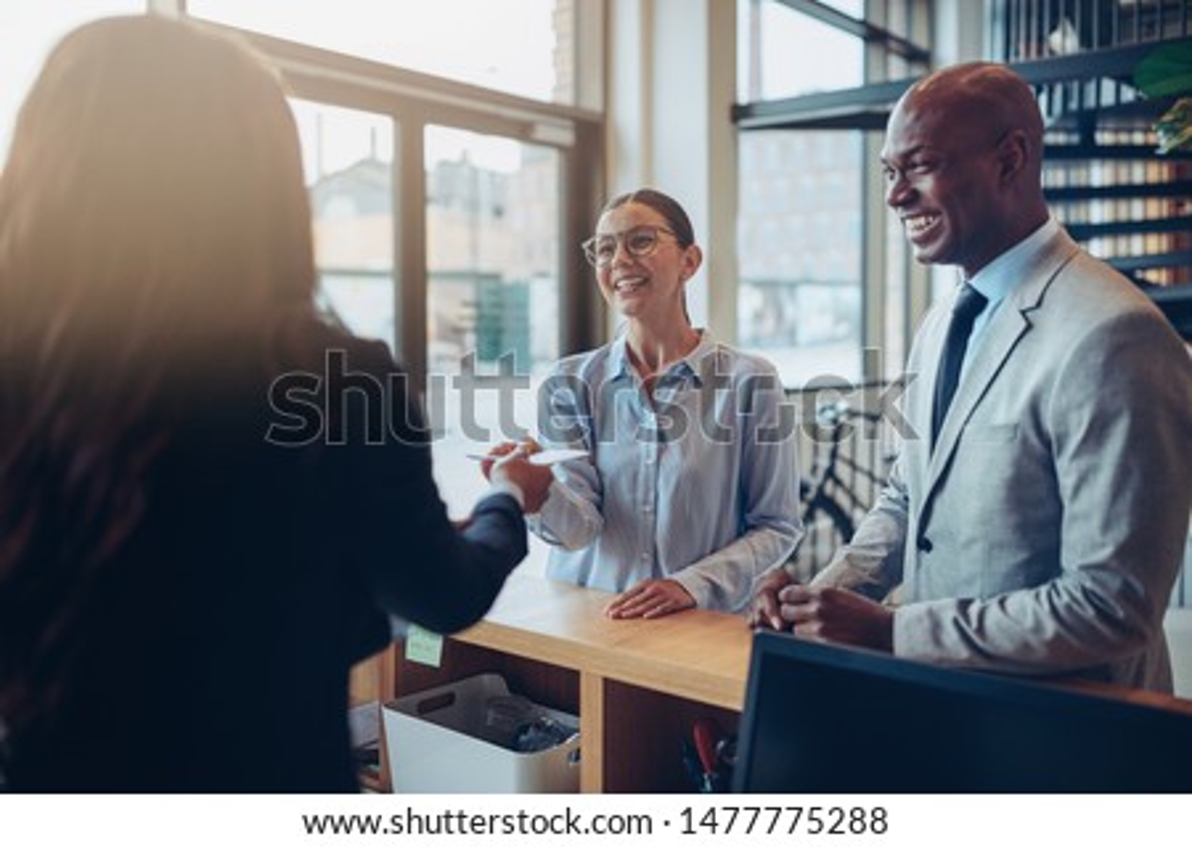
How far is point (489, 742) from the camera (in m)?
1.423
